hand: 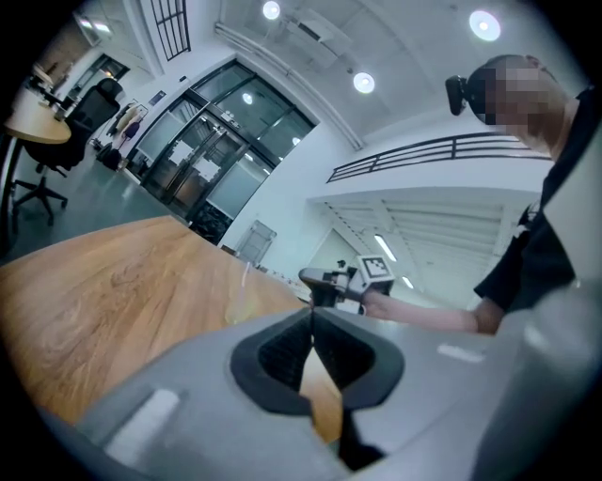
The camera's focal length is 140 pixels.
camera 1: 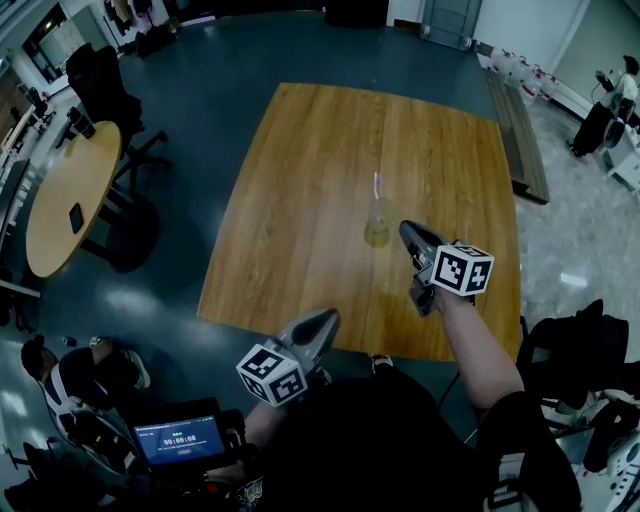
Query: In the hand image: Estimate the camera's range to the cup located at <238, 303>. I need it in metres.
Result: about 0.35 m
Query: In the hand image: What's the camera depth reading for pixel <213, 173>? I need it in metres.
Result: about 2.76 m
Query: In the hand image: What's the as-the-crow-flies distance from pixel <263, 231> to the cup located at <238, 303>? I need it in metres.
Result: about 2.85 m
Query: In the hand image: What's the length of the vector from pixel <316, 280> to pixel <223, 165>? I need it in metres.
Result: about 3.63 m
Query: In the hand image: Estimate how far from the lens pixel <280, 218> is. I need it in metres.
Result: about 3.32 m
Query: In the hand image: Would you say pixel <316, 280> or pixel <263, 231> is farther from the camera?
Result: pixel <263, 231>
